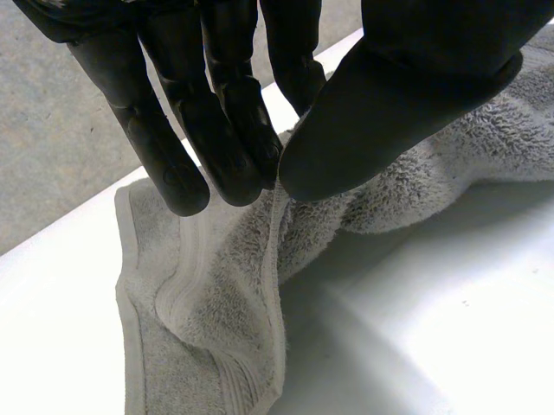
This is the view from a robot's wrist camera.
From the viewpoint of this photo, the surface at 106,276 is 37.3 cm away.
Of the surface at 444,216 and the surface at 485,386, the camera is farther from the surface at 444,216.
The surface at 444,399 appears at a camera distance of 15.1 cm.
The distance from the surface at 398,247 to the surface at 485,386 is 9.3 cm.
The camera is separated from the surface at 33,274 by 46.5 cm.
